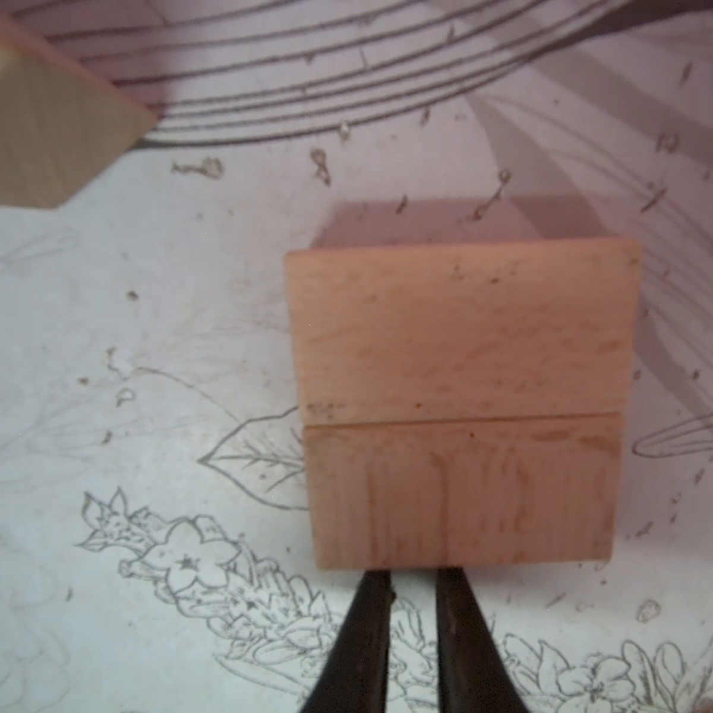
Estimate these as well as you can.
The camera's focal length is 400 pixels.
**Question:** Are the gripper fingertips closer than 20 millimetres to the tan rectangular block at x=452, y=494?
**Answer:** No

